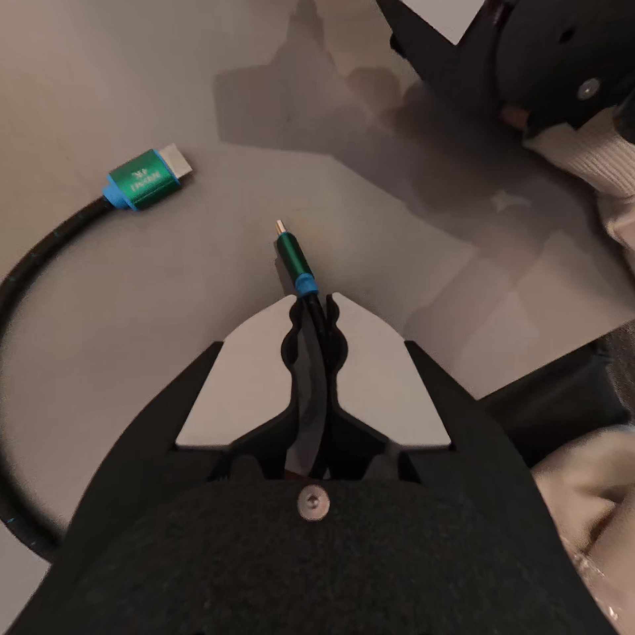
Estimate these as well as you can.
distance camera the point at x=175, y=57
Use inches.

Roughly 6.0 in

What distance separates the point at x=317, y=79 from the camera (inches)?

Roughly 6.4 in

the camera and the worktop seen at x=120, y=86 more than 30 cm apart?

No

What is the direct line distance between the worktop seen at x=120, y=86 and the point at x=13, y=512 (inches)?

Roughly 8.5 in

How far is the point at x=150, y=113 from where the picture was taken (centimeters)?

Roughly 14.6 cm

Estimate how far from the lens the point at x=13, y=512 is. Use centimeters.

Roughly 11.7 cm

